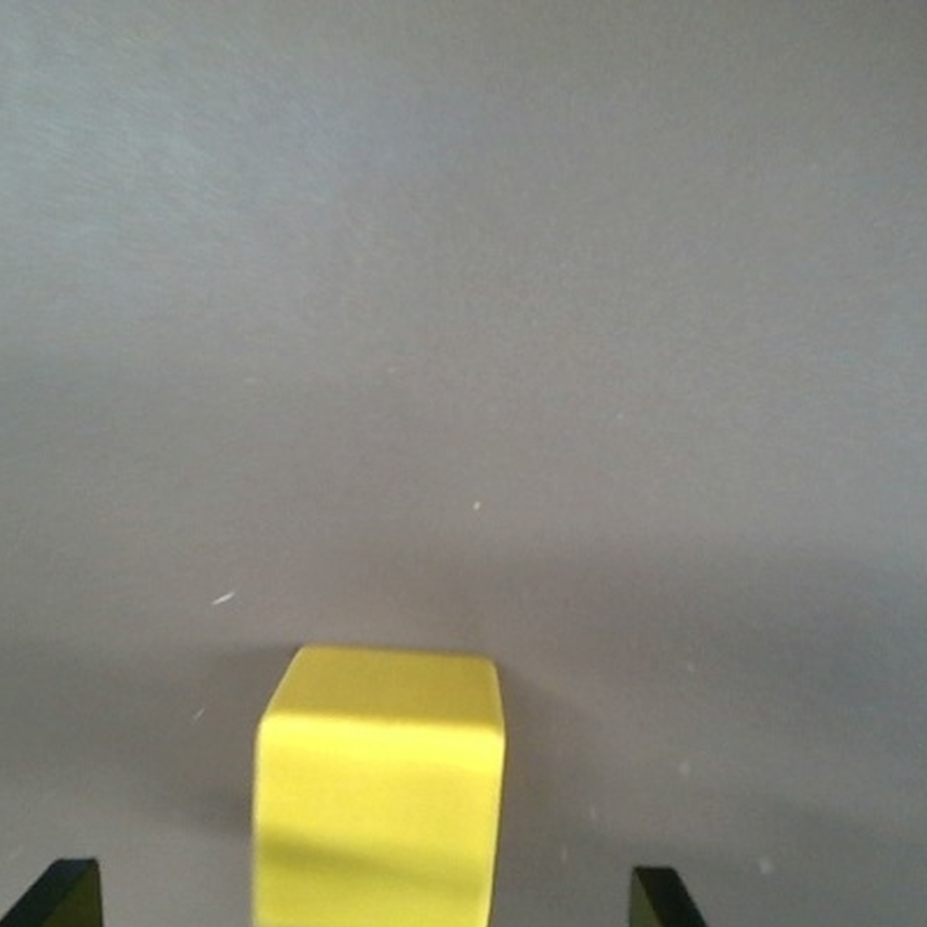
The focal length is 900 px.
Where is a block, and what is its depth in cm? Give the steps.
Pixel: (382, 800)
Opposite edges: (253, 789), (501, 805)
Apparent size = √((501 - 253)² + (805 - 789)²) = 249 px
Real size ≈ 5.0 cm
Distance from the camera = focal length × real size / apparent size = 900 × 5.0 / 249 = 18.1 cm
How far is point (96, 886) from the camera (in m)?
0.150
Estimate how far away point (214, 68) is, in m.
0.199
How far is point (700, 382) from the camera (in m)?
0.209
